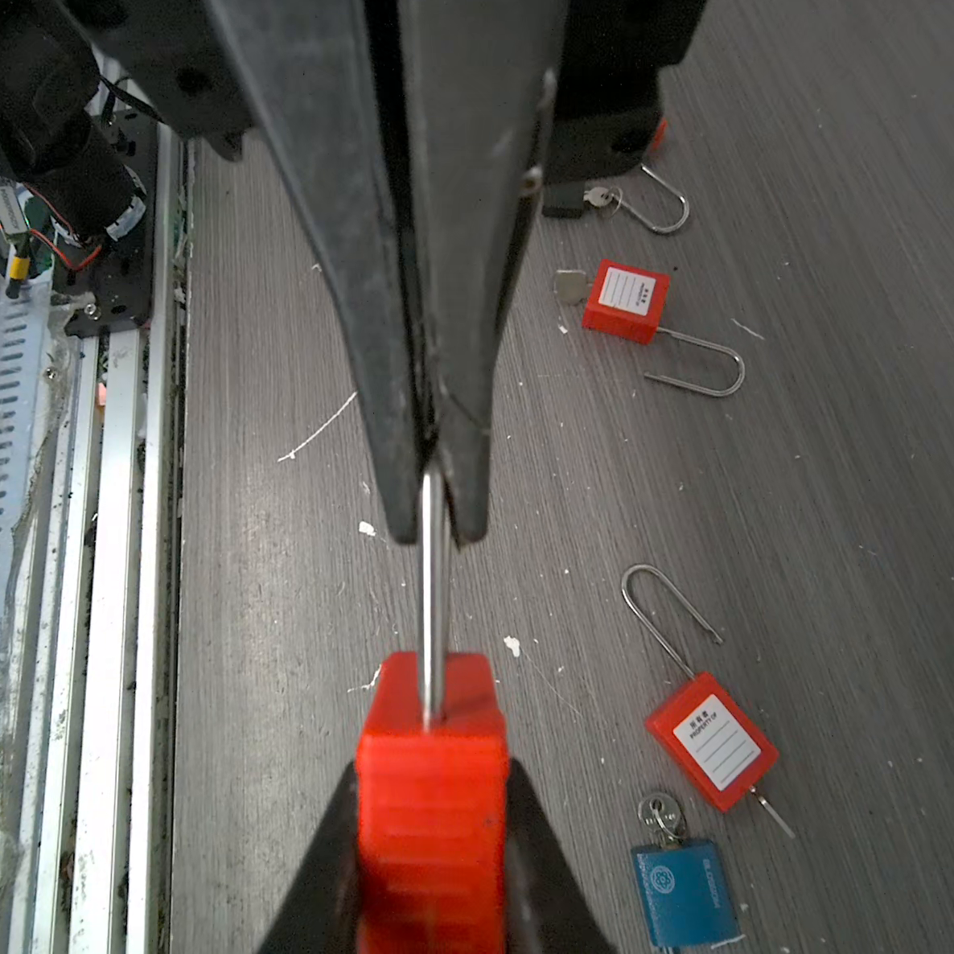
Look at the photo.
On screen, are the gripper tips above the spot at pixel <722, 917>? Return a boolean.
True.
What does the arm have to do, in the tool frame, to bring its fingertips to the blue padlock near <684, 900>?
In the end effector's own frame, reaching the blue padlock near <684, 900> takes a move of 0.117 m to the right, 0.183 m down and 0.075 m forward.
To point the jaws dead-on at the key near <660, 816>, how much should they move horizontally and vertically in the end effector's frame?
To line the gripper up with the key near <660, 816> in its own frame, it should move 0.114 m to the right and 0.170 m down.
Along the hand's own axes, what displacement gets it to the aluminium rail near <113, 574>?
The fingertips will meet the aluminium rail near <113, 574> after a gripper-frame move of 0.191 m to the left, 0.112 m down and 0.210 m forward.
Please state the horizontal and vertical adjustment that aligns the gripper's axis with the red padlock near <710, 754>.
The sideways and vertical offset from the gripper's axis to the red padlock near <710, 754> is 0.135 m to the right and 0.138 m down.
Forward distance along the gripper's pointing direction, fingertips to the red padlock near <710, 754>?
Looks like 0.110 m.
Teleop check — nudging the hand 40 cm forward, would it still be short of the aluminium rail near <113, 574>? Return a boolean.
False
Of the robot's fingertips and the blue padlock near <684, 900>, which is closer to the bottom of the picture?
The blue padlock near <684, 900> is nearer the bottom of the picture than the robot's fingertips.
